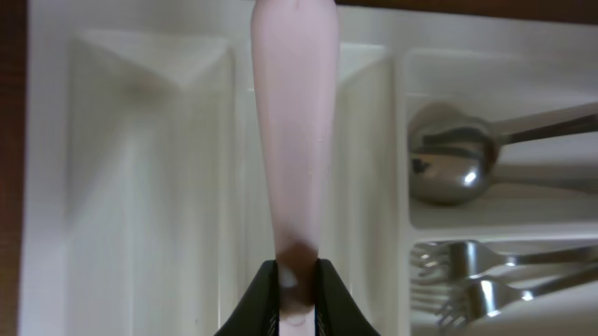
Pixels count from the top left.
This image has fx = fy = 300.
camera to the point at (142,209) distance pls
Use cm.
Around 18.0 centimetres
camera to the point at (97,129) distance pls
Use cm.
Around 15.9 centimetres
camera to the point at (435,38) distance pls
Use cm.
Around 16.0 centimetres
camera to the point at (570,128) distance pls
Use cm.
Around 21.5 centimetres
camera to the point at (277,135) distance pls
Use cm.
Around 7.9 centimetres
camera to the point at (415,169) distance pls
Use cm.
Around 19.9 centimetres
